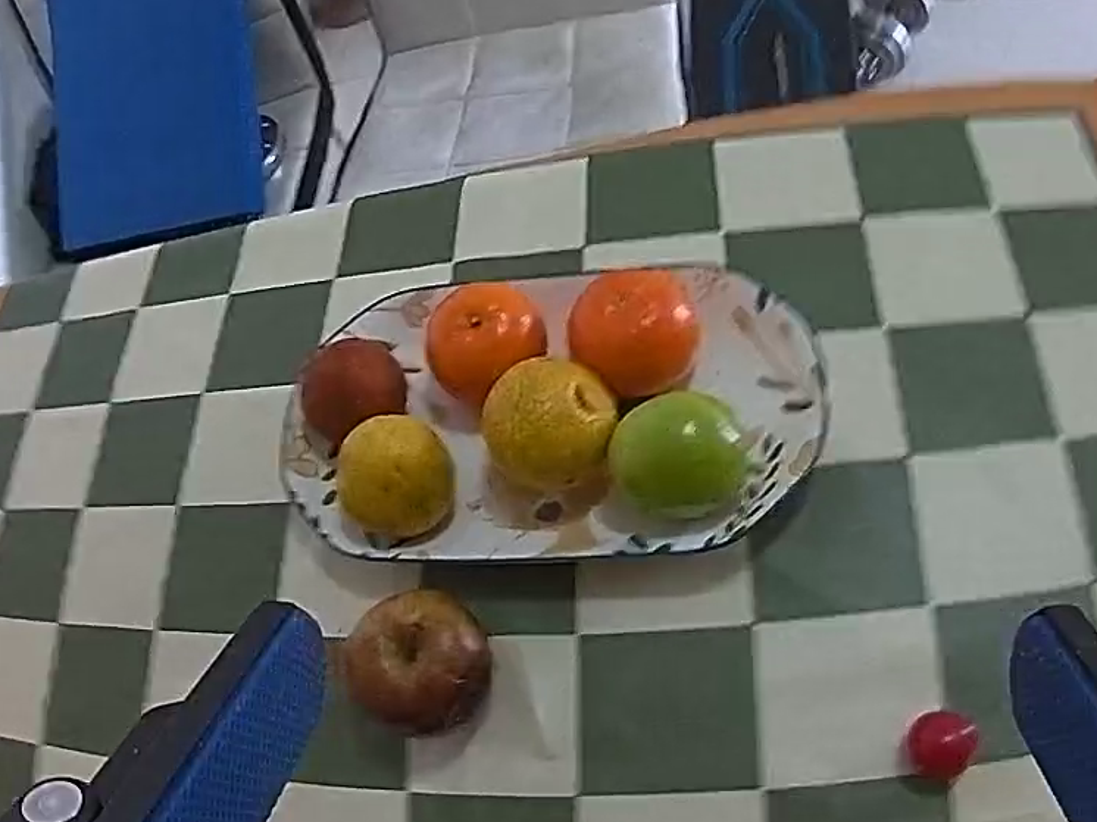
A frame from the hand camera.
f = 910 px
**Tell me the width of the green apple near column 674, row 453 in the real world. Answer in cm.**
5.9

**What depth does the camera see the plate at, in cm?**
45.4

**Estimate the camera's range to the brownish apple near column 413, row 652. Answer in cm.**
35.5

